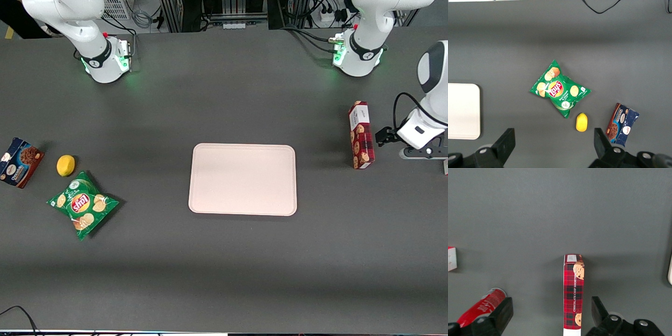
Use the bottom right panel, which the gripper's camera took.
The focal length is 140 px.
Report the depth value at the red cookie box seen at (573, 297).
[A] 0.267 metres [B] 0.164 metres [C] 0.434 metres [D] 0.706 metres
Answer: A
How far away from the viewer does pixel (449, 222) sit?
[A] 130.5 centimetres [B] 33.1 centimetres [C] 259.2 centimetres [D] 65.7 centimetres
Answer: B
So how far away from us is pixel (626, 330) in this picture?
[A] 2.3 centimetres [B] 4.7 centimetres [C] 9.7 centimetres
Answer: C
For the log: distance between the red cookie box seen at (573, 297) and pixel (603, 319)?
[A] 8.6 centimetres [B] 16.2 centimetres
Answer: B
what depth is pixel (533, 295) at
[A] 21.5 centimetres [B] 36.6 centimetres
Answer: B
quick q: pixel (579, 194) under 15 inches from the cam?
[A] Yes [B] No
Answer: A
